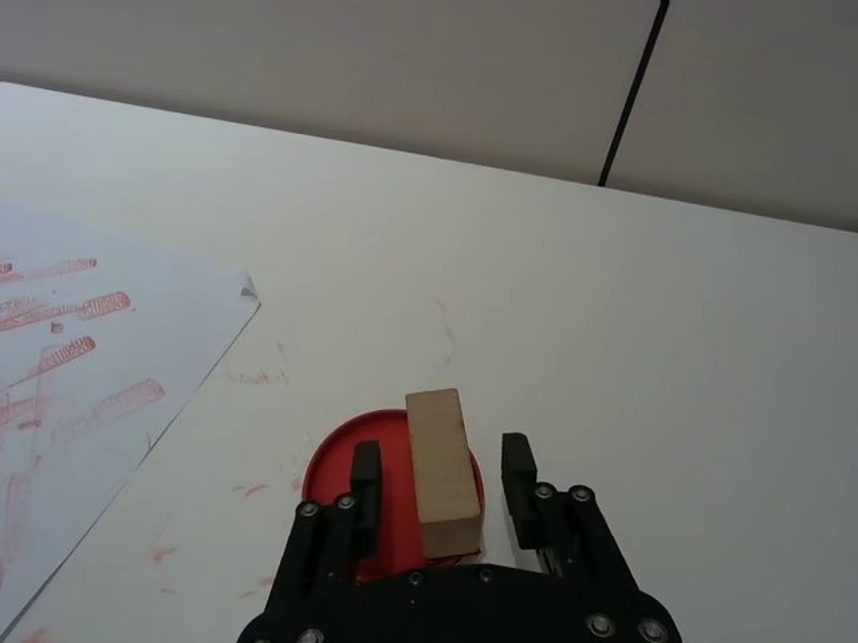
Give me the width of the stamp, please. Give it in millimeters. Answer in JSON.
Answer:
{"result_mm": 19}
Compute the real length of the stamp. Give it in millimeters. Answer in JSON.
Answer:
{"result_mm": 50}
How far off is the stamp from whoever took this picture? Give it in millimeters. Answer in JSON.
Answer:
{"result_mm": 161}
